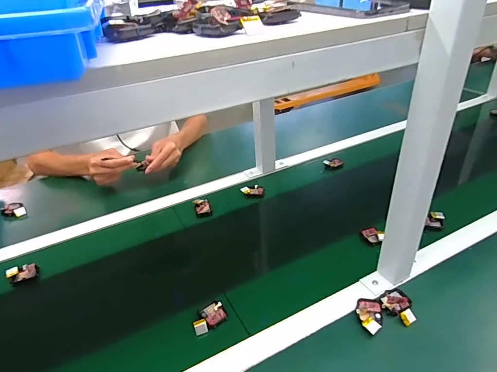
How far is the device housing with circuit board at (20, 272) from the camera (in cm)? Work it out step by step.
Endpoints: (6, 278), (39, 268)
Real span ≈ 6.7 cm
Span in the image = √((39 - 6)² + (278 - 268)²) = 34 px
Focal length ≈ 350 px
Distance = focal length × real span / span in the image = 350 × 6.7 / 34 = 69.0 cm
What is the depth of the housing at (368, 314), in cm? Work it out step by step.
Endpoints: (371, 299), (371, 335)
Real span ≈ 5.6 cm
Span in the image = 335 - 299 = 36 px
Distance = focal length × real span / span in the image = 350 × 5.6 / 36 = 54.4 cm
